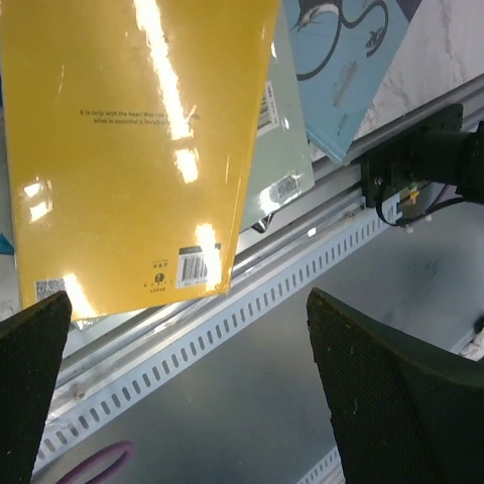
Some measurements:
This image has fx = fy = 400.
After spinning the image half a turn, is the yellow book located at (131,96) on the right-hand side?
yes

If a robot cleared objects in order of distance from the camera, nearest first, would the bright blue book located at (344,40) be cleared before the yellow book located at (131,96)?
no

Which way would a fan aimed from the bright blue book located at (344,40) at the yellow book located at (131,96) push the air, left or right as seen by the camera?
left

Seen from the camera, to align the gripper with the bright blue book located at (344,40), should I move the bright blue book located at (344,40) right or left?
left

